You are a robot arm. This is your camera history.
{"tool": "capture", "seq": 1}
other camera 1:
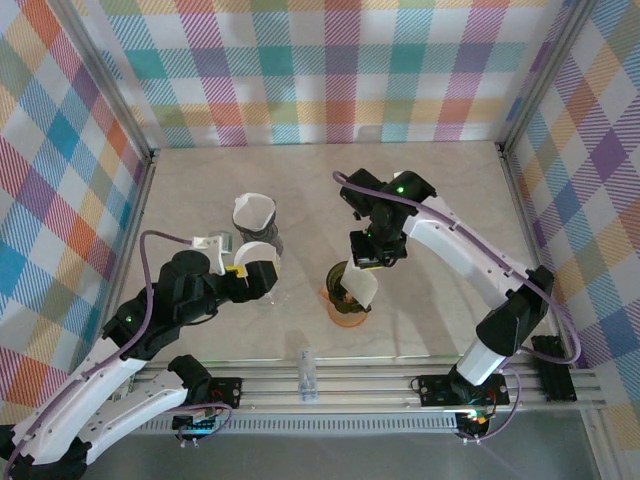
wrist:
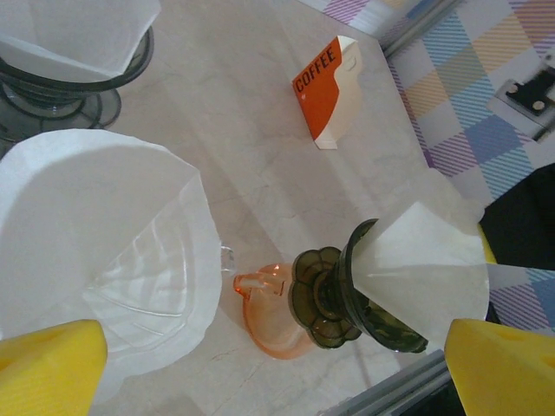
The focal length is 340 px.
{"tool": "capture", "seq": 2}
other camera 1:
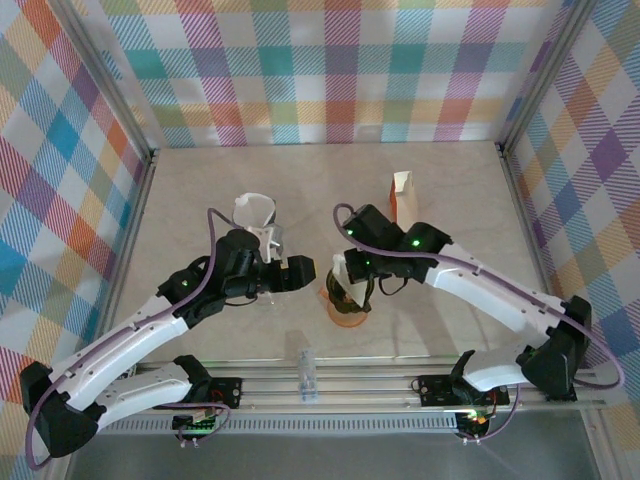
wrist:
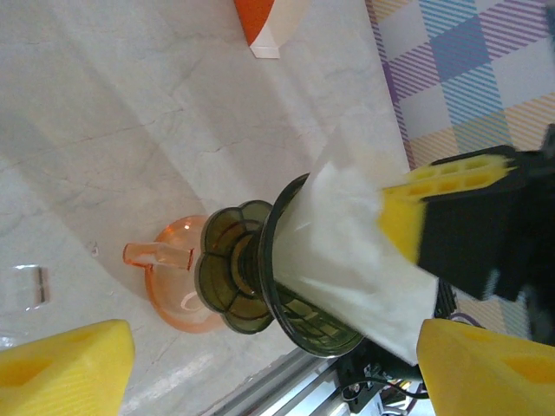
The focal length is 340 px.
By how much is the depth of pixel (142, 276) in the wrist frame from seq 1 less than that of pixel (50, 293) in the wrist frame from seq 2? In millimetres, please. 51
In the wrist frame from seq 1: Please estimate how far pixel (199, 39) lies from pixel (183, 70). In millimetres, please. 72
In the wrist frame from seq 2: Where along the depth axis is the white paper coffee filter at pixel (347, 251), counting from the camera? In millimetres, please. 168
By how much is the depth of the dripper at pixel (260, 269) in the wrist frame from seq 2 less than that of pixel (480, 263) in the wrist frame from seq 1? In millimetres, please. 63
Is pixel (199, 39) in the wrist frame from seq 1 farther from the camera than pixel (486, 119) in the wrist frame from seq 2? Nope
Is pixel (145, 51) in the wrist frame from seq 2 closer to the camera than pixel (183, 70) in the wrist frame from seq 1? Yep
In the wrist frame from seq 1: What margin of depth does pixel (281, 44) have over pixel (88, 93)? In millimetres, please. 422
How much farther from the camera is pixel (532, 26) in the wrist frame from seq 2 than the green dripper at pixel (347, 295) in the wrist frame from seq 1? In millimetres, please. 305
